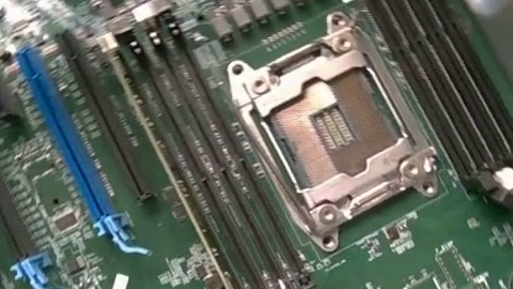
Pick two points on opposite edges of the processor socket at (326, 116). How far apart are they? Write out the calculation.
Real span ≈ 8.4 cm
Edge pixels: (291, 53), (375, 205)
Apparent span = √((375 − 291)² + (205 − 53)²) = 174 px
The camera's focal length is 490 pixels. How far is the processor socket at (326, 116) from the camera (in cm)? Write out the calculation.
Depth = focal length × real span ÷ apparent span = 490 × 8.4 ÷ 174 = 23.7 cm
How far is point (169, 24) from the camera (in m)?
0.23
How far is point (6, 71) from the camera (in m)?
0.24
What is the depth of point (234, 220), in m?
0.23
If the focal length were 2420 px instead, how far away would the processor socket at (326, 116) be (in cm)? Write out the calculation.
Depth = focal length × real span ÷ apparent span = 2420 × 8.4 ÷ 174 = 116.8 cm
